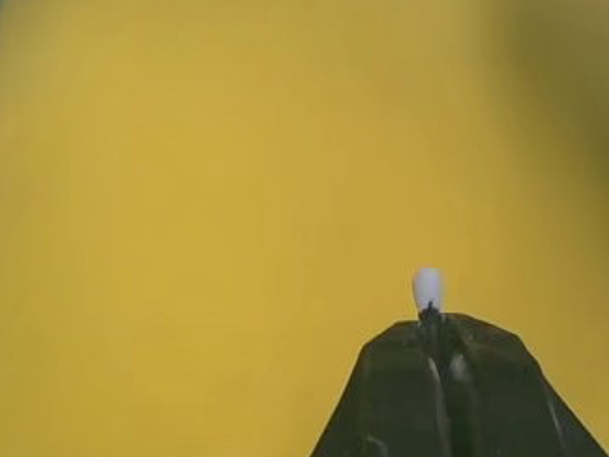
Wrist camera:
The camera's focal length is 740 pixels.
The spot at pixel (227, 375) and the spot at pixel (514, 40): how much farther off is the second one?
2.8 inches
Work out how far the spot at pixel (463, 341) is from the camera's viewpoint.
3.2 inches
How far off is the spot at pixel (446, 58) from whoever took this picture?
8.0 inches
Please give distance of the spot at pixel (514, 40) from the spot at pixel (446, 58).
1.0 inches
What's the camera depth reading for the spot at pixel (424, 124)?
7.4 inches
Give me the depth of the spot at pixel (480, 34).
8.4 inches
